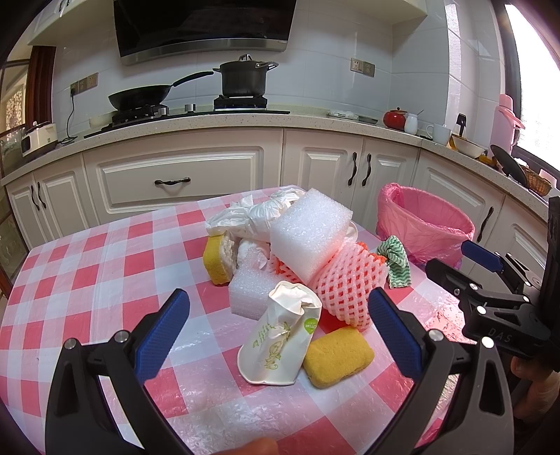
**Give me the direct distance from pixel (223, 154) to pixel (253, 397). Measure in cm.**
64.4 cm

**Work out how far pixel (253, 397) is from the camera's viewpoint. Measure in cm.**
15.8 cm

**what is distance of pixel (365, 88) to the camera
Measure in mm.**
1070 mm

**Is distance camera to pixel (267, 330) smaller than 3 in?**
no

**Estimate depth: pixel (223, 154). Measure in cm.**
64.1 cm

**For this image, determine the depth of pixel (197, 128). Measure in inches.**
21.7 in

